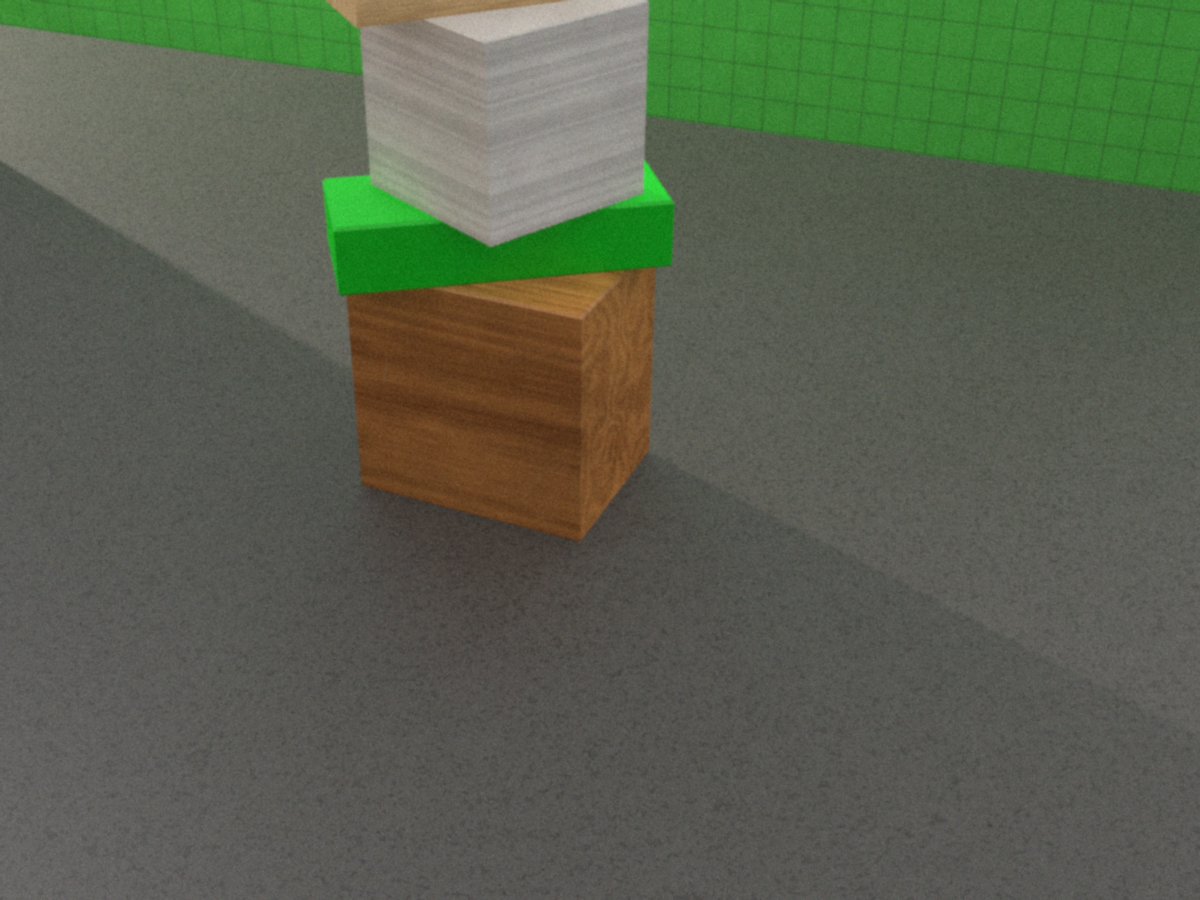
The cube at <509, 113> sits 17.6 inches from the camera.
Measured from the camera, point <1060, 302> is 26.6 inches away.
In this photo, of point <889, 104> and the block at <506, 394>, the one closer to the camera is the block at <506, 394>.
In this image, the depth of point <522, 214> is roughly 18.4 inches.
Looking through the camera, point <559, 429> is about 19.7 inches away.
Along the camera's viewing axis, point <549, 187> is 18.5 inches out.
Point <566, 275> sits 19.7 inches from the camera.
